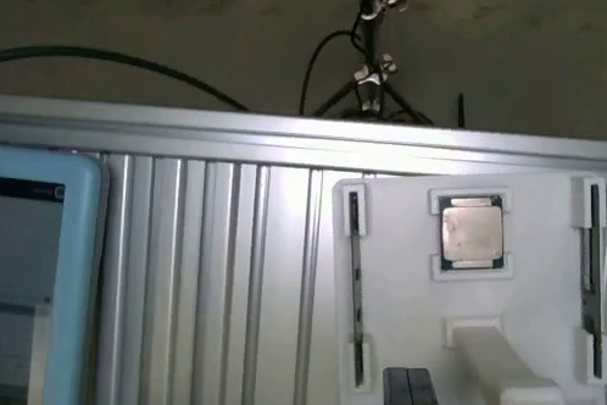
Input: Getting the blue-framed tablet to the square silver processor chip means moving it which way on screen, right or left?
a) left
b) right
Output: b) right
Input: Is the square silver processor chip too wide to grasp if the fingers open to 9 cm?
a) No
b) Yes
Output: a) No
